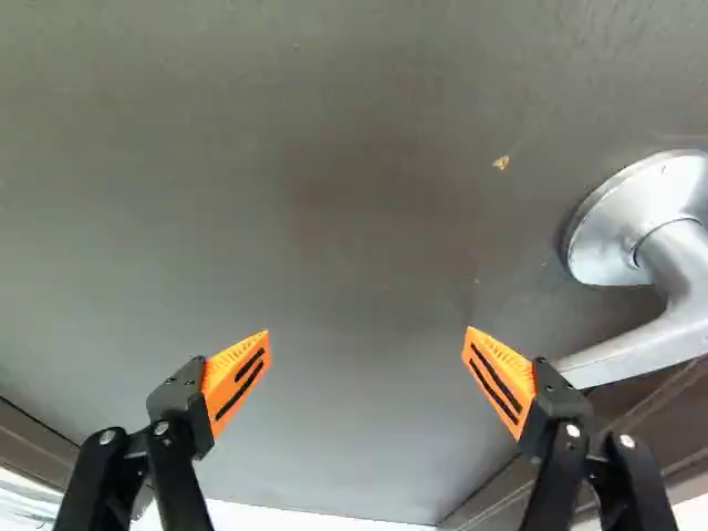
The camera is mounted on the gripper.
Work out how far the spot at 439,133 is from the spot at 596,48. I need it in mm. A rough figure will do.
71 mm.
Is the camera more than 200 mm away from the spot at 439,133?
No.
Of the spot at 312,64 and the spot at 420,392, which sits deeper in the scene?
The spot at 420,392.
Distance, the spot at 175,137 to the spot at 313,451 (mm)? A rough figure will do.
465 mm.
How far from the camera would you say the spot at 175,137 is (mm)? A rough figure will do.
149 mm.
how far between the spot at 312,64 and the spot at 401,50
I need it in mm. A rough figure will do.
41 mm.
